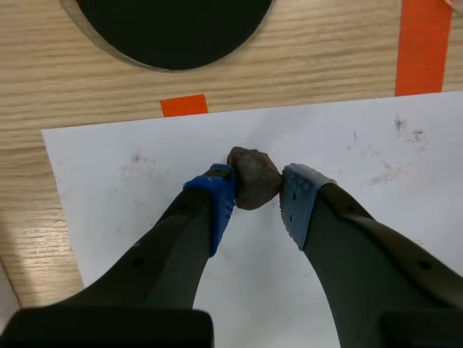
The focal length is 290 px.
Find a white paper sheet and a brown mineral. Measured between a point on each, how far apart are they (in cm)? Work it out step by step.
White paper sheet: at (361, 145), depth ~ 13.0 cm
Brown mineral: at (253, 180), depth ~ 13.1 cm
Gap across the image ~ 5.2 cm
Depth gap = 13.1 - 13.0 = 0.1 cm
Distance = sqrt(gap across the image**2 + depth gap**2) = sqrt(5.2**2 + 0.1**2) = 5.2 cm
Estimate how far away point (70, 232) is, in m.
0.146
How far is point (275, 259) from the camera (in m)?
0.149
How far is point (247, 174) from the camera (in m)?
0.132
